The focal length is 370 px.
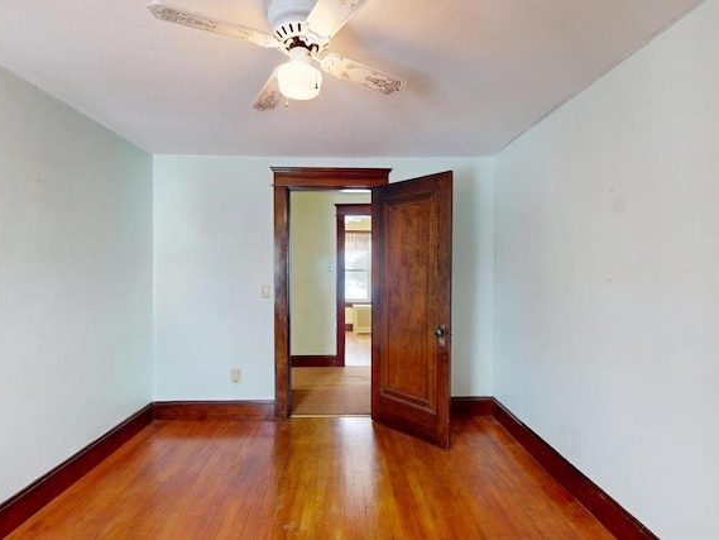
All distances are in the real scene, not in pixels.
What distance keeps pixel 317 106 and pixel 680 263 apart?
1.93 metres

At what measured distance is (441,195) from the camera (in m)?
2.71

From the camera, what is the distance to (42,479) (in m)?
1.96

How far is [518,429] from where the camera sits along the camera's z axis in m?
2.80

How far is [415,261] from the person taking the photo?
9.56 feet

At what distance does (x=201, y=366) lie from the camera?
3.16 metres

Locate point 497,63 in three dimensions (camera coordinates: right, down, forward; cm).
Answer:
(65, -98, 177)

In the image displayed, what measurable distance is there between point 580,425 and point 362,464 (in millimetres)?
1347

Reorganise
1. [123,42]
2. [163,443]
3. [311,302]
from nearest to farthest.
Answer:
[123,42] → [163,443] → [311,302]

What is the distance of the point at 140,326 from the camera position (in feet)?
9.71

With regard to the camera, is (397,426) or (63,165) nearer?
(63,165)

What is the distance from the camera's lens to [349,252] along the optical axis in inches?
327

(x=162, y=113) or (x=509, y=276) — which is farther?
(x=509, y=276)

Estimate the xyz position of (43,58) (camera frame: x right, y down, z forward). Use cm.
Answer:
(-148, -99, 167)

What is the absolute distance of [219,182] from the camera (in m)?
3.18

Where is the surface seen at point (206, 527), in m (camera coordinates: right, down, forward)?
(-0.78, 1.31, 1.84)

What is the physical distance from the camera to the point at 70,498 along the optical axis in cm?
204

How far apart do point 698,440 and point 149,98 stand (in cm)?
302

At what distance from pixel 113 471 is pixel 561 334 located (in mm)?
2987

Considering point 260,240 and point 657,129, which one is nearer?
point 657,129

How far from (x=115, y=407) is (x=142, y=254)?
1187mm

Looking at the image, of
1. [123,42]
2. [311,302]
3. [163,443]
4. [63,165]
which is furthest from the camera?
[311,302]

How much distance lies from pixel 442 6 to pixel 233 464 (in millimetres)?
2770
